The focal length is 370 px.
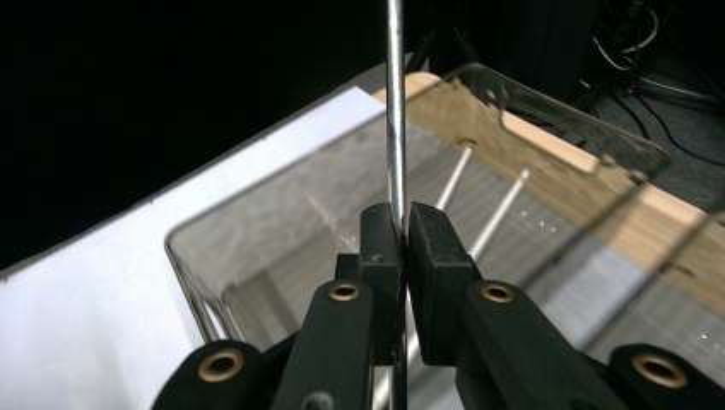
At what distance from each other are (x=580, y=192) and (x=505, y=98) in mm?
91

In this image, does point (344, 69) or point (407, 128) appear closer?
point (407, 128)

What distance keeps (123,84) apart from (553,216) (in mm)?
988

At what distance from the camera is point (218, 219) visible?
23.5 centimetres

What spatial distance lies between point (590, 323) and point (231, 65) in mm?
1086

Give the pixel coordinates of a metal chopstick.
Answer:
(394, 103)

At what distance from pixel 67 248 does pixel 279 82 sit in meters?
0.978

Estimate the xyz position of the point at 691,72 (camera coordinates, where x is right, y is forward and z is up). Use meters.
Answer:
(1.149, 1.289, 0.463)

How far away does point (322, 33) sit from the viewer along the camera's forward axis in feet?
3.999

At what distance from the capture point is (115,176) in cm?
99.1

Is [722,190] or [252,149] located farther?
[722,190]

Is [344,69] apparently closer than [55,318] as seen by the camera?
No

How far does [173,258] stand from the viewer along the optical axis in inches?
8.14

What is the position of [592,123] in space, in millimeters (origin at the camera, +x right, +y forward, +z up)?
(148, 238, 52)

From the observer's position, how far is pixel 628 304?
232mm

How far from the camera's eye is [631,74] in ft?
4.013

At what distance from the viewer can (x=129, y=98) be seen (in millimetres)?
911

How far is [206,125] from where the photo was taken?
1.096 meters
